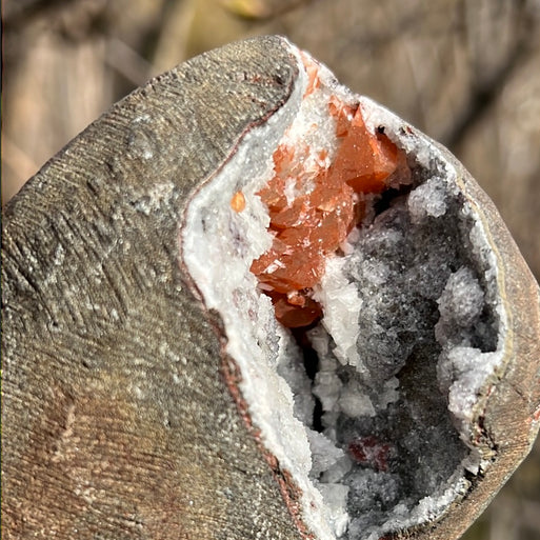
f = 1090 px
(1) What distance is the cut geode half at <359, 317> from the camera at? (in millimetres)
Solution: About 113 millimetres.
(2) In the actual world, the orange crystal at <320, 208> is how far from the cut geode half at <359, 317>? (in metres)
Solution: Best guess: 0.012 metres.
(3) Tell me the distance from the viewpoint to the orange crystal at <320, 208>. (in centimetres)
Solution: It's 11.1 centimetres away.
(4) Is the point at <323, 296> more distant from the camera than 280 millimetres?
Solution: No
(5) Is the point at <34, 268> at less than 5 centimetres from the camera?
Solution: No
